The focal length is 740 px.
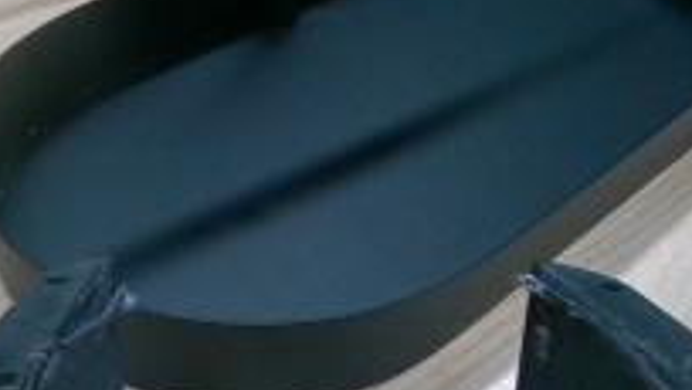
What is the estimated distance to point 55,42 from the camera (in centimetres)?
22.5

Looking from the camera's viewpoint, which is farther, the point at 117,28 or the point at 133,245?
the point at 117,28

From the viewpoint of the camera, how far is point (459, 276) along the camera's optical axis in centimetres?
16.1

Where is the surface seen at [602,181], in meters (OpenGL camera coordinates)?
(0.064, 0.003, -0.197)

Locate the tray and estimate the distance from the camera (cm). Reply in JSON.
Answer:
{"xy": [381, 120], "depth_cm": 24.9}

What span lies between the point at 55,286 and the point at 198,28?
0.189m

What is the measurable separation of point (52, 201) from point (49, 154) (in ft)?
0.070

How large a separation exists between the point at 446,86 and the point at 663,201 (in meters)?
0.080

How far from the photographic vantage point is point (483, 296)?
0.589 ft

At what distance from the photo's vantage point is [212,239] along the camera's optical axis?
20.0 cm

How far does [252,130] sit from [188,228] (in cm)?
4.9

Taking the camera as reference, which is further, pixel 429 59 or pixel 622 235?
pixel 429 59

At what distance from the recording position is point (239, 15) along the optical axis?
282mm

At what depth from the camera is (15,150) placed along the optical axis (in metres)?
0.216

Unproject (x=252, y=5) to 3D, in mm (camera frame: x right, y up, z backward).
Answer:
(-36, 71, -285)

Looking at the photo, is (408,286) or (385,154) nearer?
(408,286)

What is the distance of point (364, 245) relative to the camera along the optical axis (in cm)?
20.5

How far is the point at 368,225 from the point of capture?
0.693ft
